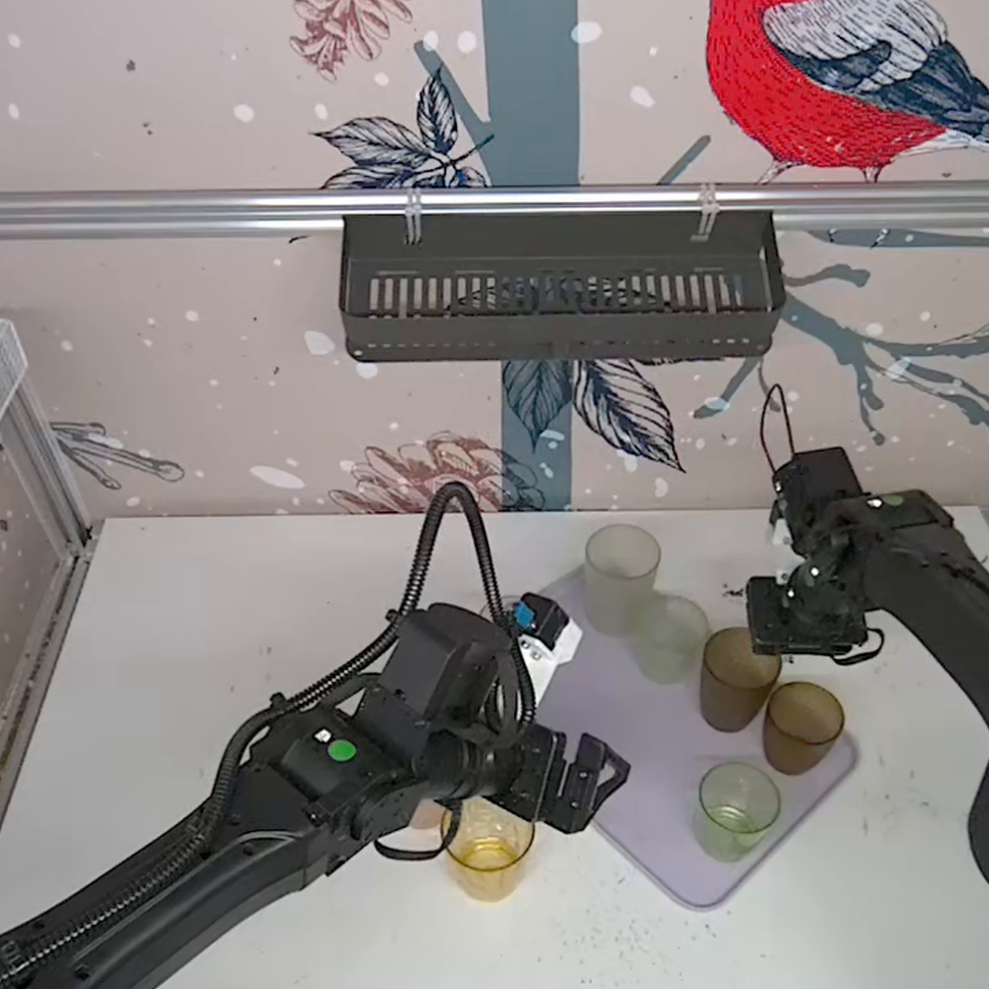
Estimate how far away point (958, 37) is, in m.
0.861
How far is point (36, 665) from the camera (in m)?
1.156
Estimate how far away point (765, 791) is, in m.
0.909
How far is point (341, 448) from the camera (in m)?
1.198
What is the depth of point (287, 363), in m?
1.102
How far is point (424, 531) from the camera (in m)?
0.598
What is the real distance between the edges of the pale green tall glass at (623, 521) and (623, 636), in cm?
12.8
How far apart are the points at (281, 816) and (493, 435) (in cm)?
74.9
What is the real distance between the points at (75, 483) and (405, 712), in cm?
82.0
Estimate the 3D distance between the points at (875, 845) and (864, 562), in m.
0.383
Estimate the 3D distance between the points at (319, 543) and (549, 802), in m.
0.659
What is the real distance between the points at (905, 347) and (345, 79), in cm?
65.3
